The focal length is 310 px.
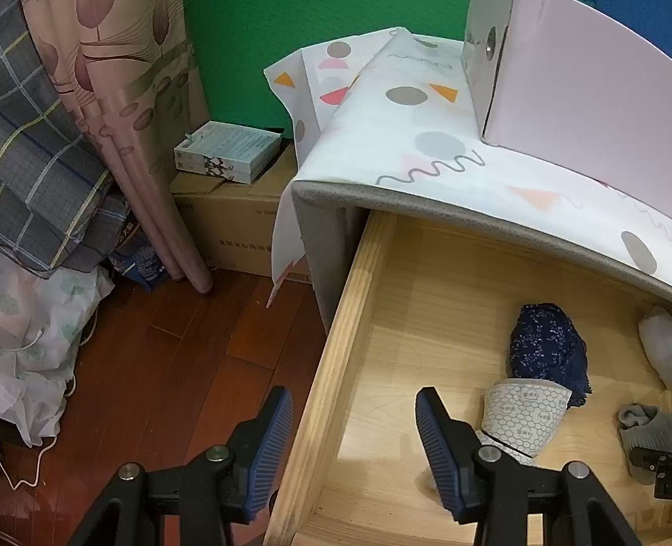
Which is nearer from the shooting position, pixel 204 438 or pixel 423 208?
pixel 423 208

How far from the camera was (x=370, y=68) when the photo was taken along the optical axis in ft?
0.80

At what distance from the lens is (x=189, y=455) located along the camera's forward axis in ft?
1.57

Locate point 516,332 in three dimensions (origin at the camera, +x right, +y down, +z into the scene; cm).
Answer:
(15.0, 4.6, 22.6)

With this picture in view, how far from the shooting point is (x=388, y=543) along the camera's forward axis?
0.13 m

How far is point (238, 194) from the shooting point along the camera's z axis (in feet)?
1.65

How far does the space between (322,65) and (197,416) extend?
2.057ft

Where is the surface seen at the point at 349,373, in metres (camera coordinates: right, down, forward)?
(0.008, 0.063, 0.190)

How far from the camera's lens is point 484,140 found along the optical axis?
17.0 cm

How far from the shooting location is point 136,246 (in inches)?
23.80

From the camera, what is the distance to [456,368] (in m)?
0.23

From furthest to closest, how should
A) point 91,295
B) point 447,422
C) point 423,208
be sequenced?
1. point 91,295
2. point 423,208
3. point 447,422

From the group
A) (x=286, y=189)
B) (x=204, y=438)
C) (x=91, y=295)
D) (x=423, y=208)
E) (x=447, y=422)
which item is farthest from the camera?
(x=91, y=295)

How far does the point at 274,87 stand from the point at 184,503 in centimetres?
47.0

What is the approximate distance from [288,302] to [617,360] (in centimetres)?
58.2

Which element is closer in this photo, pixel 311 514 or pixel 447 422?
pixel 447 422

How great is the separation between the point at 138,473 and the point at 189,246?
52.9 centimetres

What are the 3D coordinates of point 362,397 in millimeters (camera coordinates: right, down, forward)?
(19, 94, 222)

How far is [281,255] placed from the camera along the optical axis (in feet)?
0.81

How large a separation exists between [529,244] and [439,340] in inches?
5.22

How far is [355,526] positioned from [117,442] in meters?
0.63

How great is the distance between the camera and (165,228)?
0.47 m

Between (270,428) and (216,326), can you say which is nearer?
(270,428)
